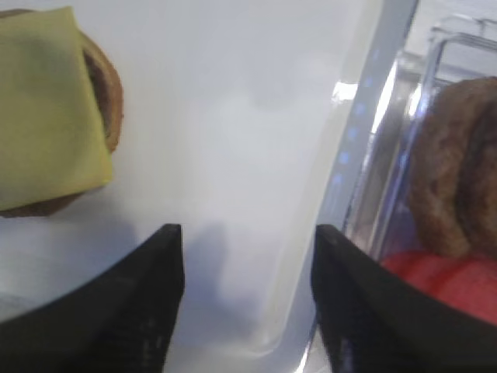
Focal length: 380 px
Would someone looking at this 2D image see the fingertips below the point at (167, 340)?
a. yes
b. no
b
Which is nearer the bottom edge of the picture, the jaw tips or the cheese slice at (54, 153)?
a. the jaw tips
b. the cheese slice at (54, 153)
a
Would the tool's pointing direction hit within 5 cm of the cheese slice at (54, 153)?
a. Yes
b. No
b
